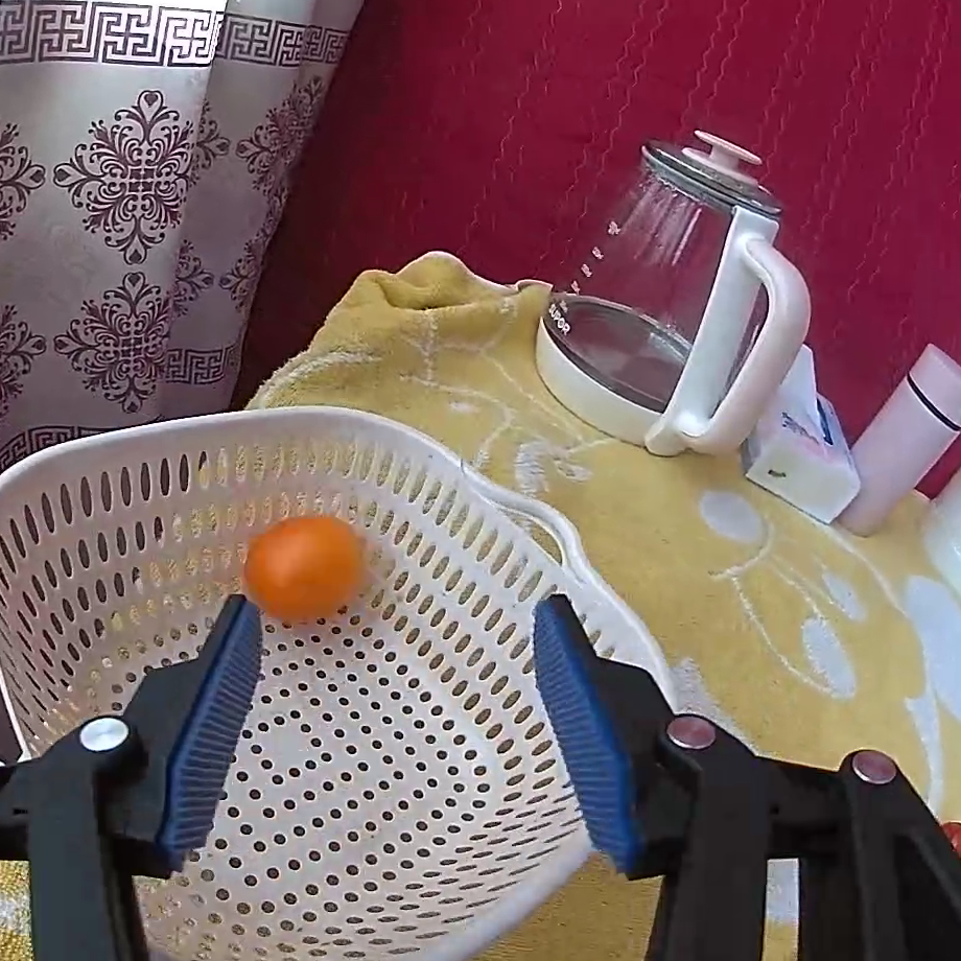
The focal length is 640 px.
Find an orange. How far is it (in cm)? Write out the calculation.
Location: (303, 567)
Endpoints: (242, 582), (367, 555)
Size in pixels = sqrt((367 - 242)**2 + (582 - 555)**2) = 128 px
Actual size ~ 4.5 cm
Depth = focal length * actual size / size in pixels = 640 * 4.5 / 128 = 22.5 cm
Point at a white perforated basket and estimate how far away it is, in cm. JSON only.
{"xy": [66, 497], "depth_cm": 16.7}
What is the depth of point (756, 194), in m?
0.331
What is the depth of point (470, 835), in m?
0.174
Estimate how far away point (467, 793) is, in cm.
18.9
